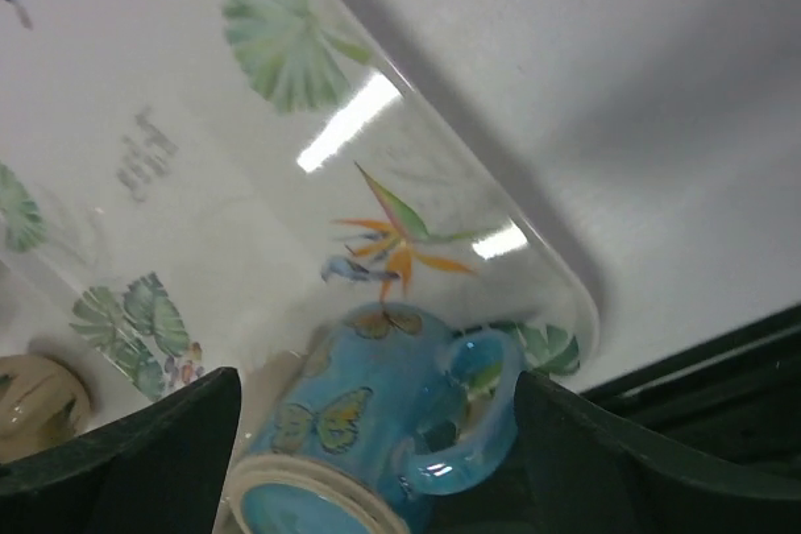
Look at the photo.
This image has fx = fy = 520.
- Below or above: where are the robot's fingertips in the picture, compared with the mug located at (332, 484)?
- Above
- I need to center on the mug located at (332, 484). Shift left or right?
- Left
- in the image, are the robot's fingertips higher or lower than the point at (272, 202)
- Lower
